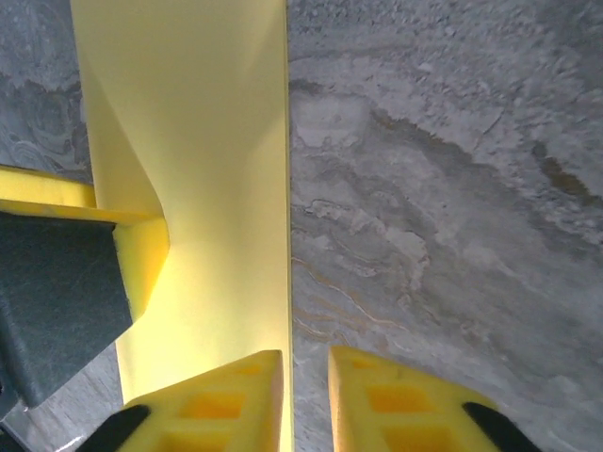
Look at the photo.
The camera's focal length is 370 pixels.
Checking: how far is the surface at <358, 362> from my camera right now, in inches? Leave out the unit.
3.2
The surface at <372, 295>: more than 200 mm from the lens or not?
no
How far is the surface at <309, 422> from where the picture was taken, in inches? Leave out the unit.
5.5
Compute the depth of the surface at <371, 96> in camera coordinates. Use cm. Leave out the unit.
10.3
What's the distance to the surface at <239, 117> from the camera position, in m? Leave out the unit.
0.129
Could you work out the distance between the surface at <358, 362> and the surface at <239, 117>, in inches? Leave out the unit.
3.6
